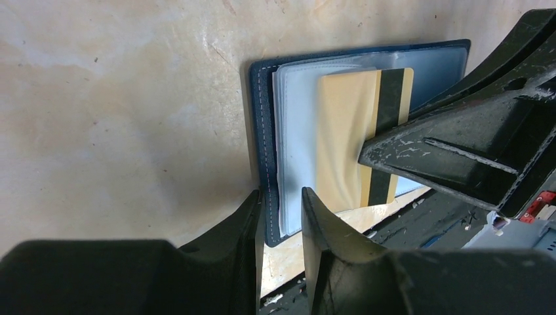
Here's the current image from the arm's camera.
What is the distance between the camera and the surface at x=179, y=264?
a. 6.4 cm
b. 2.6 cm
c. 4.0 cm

c. 4.0 cm

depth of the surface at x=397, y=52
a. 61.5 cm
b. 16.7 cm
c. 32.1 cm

b. 16.7 cm

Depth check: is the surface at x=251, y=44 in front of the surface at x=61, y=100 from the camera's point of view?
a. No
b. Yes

a. No

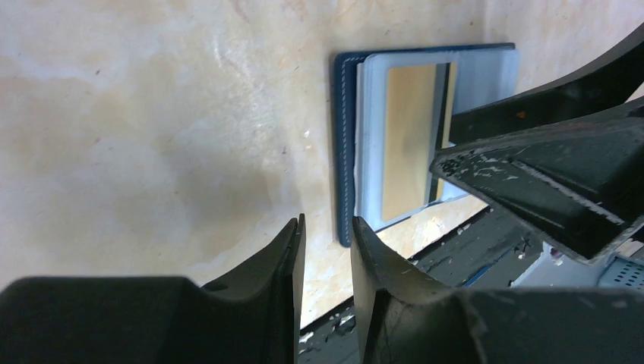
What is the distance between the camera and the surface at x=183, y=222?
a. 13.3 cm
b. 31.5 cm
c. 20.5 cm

a. 13.3 cm

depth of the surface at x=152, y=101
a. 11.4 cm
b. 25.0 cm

a. 11.4 cm

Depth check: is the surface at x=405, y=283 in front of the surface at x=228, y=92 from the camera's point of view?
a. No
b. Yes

b. Yes

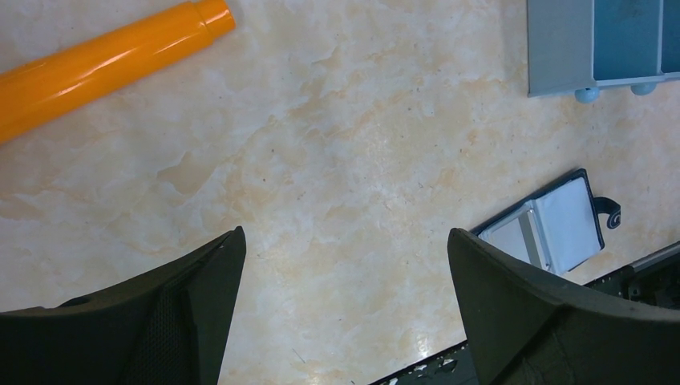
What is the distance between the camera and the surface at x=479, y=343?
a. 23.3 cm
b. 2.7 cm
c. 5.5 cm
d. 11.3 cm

d. 11.3 cm

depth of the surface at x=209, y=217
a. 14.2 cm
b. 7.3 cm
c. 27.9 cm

c. 27.9 cm

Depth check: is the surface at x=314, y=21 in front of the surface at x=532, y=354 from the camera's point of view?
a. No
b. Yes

a. No

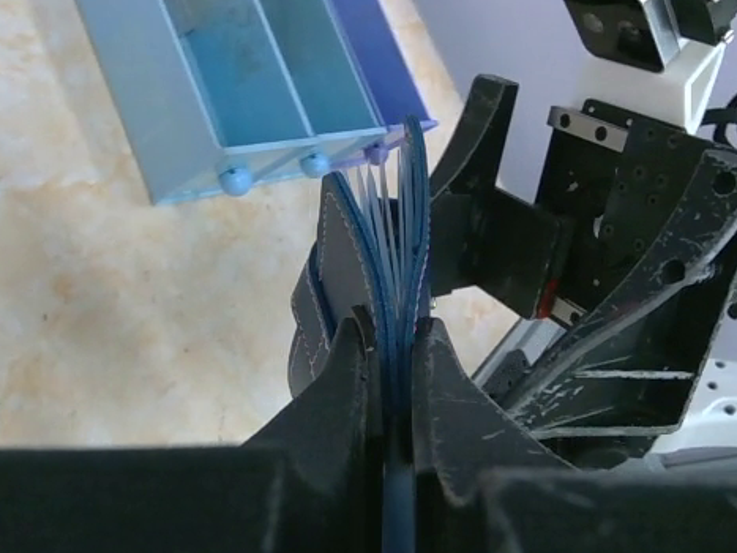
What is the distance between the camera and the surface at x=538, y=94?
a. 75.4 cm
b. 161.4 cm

a. 75.4 cm

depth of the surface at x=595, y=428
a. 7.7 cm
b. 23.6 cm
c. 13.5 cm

b. 23.6 cm

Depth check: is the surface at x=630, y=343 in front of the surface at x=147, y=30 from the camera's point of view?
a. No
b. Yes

b. Yes

